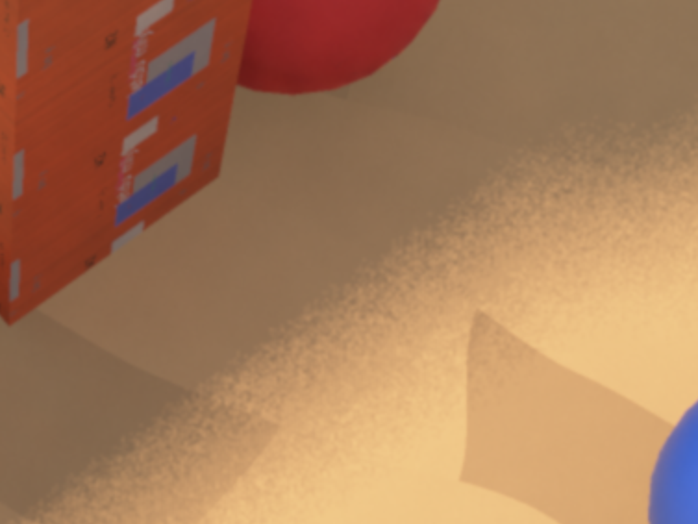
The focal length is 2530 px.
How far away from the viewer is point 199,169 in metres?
0.61

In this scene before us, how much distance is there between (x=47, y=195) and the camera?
555 millimetres

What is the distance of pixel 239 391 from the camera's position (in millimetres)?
604

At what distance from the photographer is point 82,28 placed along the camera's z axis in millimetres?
500

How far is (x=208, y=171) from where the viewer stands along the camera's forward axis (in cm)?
61.8

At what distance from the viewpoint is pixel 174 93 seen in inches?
22.14

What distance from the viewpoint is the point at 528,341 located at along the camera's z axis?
2.034ft

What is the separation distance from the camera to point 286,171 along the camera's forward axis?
631 millimetres

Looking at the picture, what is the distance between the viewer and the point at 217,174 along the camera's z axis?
2.052 ft
